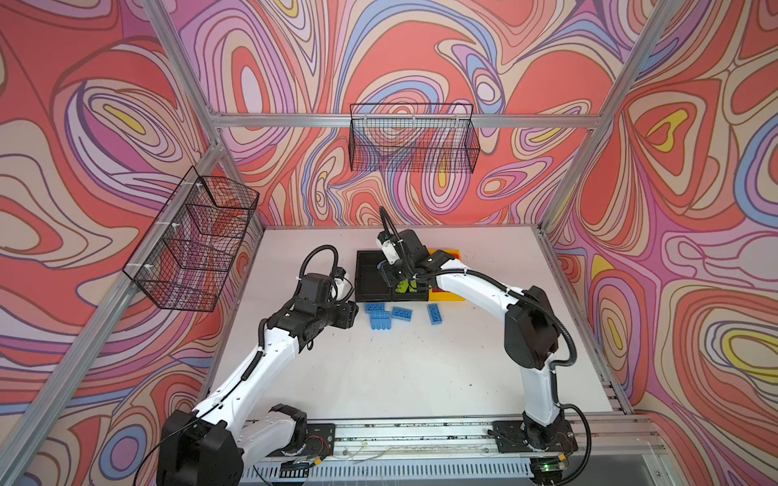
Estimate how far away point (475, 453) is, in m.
0.735
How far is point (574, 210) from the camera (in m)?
1.092
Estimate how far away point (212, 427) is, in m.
0.406
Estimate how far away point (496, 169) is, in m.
1.093
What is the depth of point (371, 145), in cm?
102.1
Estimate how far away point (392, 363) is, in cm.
88.2
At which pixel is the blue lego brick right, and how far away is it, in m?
(435, 318), 0.956 m
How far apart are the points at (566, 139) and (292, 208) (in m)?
1.033
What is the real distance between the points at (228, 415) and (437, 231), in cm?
102.1
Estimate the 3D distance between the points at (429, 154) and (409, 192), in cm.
16.9
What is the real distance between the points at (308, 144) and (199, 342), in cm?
70.5
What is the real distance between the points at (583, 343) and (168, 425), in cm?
104.6
